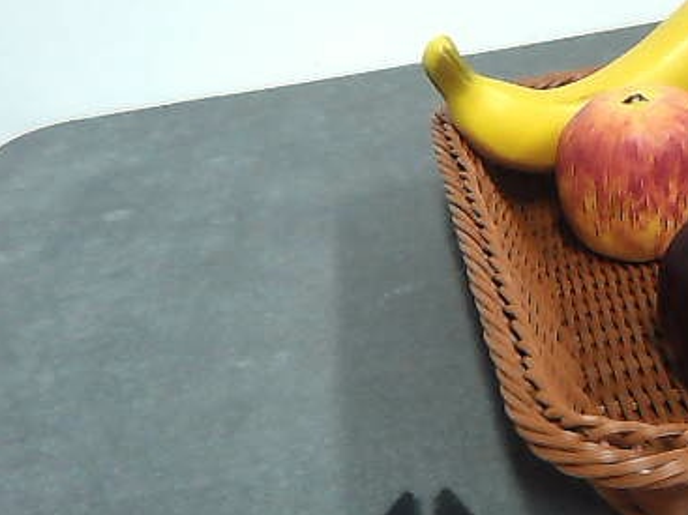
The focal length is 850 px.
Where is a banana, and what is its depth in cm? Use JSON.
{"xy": [512, 122], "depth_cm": 39.3}
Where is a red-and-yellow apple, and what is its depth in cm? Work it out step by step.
Position in the image: (636, 152)
Endpoints: (637, 87), (637, 259)
Size in pixels = 259 − 87 = 172 px
Physical size ≈ 7.3 cm
Depth = focal length × physical size ÷ size in pixels = 850 × 7.3 ÷ 172 = 36.1 cm
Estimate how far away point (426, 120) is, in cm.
59.5
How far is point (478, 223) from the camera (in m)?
0.315
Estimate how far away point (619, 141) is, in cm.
34.6
